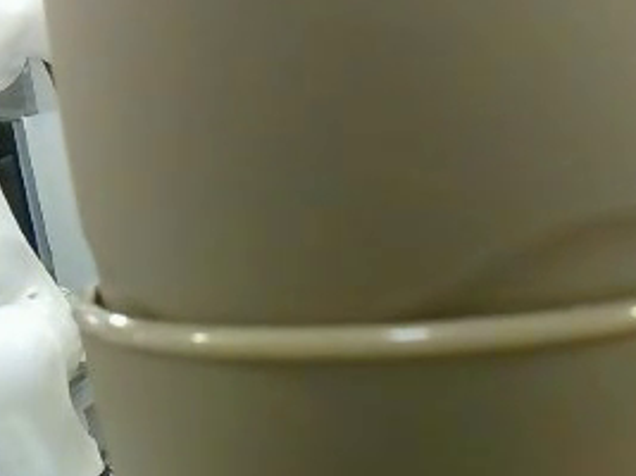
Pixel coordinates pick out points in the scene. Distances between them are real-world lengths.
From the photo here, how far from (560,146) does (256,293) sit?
2.6 cm

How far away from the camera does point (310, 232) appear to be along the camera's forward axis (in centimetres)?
6.5

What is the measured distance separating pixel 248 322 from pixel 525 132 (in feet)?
0.09

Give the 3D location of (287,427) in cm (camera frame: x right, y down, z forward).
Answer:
(-0.3, 1.5, 6.7)

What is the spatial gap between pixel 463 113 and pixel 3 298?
814 millimetres

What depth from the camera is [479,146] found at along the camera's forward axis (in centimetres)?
6.3

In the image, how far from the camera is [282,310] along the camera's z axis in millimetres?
67

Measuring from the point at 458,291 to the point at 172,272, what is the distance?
2.4 centimetres

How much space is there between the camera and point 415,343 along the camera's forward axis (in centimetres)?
6.4

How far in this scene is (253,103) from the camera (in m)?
0.07

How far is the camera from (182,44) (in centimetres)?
6.6

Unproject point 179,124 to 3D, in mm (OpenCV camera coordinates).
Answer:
(-11, -9, 68)

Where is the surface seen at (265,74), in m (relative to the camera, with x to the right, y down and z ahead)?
(-0.004, -0.012, 0.064)

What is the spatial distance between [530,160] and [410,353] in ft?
0.06

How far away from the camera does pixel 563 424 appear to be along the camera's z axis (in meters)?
0.06

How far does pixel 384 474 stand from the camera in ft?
0.22

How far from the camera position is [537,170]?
0.06 metres

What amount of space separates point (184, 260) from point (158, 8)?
0.068ft
